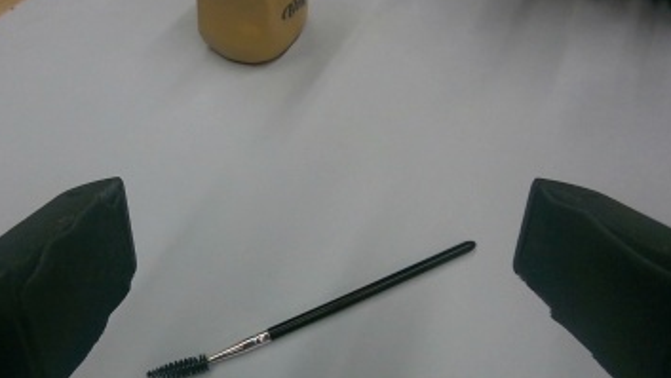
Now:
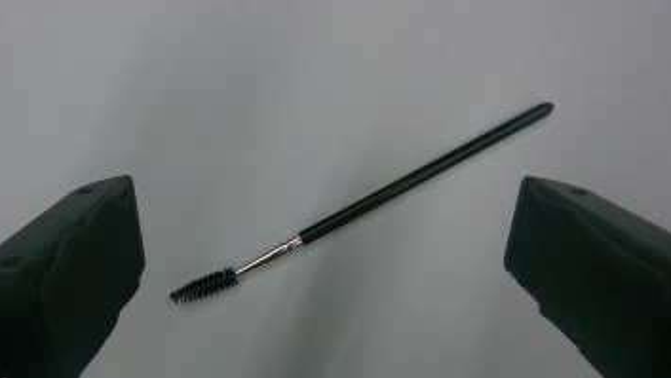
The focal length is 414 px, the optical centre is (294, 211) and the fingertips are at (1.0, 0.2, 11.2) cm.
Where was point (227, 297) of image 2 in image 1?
out of view
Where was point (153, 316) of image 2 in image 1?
out of view
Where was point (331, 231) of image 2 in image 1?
[298, 328]
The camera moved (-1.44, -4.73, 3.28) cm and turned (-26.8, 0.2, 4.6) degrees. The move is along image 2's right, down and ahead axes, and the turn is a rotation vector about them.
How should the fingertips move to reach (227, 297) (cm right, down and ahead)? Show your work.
In image 1: out of view, so can't triangulate
Depth ≈ 17.0 cm
Right of the camera = (x − centre x) × depth ÷ focal length = (227 − 294) × 17.0 ÷ 414 = -2.8 cm
Down from the camera = (y − centre y) × depth ÷ focal length = (297 − 211) × 17.0 ÷ 414 = 3.5 cm
Offset = (right, down, depth) − fingertips = (-2.8, 3.5, 17.0) − (1.0, 0.2, 11.2) = (-3.8, 3.3, 5.8) cm
Between the fingers? no
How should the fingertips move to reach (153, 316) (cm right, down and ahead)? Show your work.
In image 1: out of view, so can't triangulate
Depth ≈ 17.0 cm
Right of the camera = (x − centre x) × depth ÷ focal length = (153 − 294) × 17.0 ÷ 414 = -5.8 cm
Down from the camera = (y − centre y) × depth ÷ focal length = (316 − 211) × 17.0 ÷ 414 = 4.3 cm
Offset = (right, down, depth) − fingertips = (-5.8, 4.3, 17.0) − (1.0, 0.2, 11.2) = (-6.8, 4.1, 5.8) cm
Between the fingers? no
